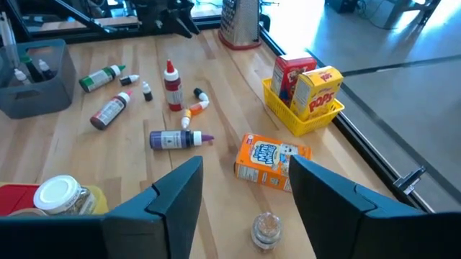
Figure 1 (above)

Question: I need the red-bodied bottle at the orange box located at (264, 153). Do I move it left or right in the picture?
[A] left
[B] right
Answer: [B]

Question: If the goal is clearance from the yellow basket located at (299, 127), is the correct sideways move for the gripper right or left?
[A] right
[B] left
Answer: [B]

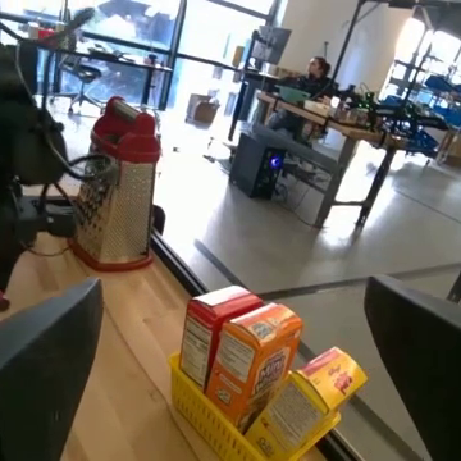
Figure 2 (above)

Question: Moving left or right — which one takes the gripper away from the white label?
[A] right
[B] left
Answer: [A]

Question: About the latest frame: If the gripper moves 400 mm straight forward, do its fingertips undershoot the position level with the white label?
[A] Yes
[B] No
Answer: [B]

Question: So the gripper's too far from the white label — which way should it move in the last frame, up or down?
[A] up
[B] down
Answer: [B]

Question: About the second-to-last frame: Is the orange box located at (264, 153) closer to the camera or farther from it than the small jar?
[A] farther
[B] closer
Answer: [A]

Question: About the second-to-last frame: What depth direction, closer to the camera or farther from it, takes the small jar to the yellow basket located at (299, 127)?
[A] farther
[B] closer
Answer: [A]

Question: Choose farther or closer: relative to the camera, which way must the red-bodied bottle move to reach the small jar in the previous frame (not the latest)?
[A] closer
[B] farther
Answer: [A]

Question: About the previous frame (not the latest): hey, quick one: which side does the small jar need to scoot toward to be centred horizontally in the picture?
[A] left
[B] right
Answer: [B]

